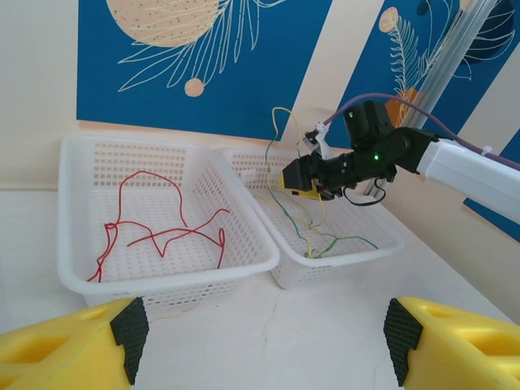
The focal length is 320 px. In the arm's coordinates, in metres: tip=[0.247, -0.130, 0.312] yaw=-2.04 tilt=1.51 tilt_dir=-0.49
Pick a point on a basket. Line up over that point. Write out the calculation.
Basket: pixel (184, 278)
Going straight down, the gripper lands: below the image
Error right in the image ≈ -0.030 m
Error up in the image ≈ 0.197 m
Image right, in the arm's axes = (cos(yaw), sin(yaw)) = (cos(-2.04), sin(-2.04)) = (-0.452, -0.892)
Image up, in the arm's axes = (-sin(yaw), cos(yaw)) = (0.892, -0.452)
Move = error right × image right + error up × image up = -0.030 × (-0.452, -0.892) + 0.197 × (0.892, -0.452) = (0.189, -0.062) m
Goal = tip + move = (0.247, -0.130) + (0.189, -0.062) = (0.436, -0.192) m
Distance to move = √(0.189² + (-0.062)²) = 0.199 m
Already lined up (within 0.02 m)? 0.199 ≥ 0.02, so no
